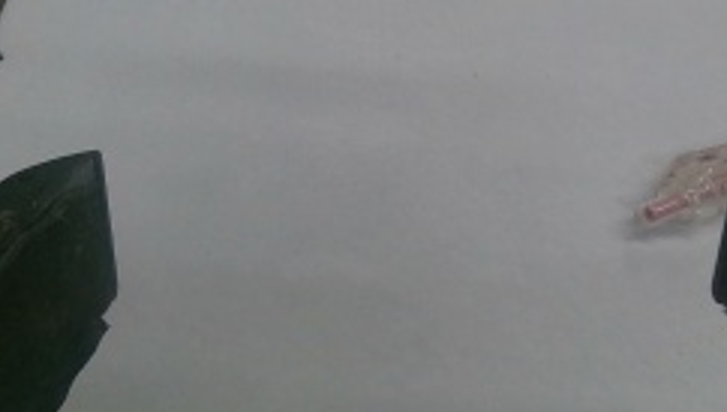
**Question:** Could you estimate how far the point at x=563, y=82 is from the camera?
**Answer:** 18.3 cm.

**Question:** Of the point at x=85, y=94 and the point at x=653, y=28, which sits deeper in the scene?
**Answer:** The point at x=653, y=28.

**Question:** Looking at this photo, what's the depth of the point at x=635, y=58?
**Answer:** 19.1 cm.

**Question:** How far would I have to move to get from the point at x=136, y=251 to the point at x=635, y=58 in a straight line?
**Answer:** 14.8 cm.

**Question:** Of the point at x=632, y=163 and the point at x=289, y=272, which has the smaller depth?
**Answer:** The point at x=289, y=272.

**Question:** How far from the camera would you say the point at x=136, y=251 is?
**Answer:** 14.3 cm.

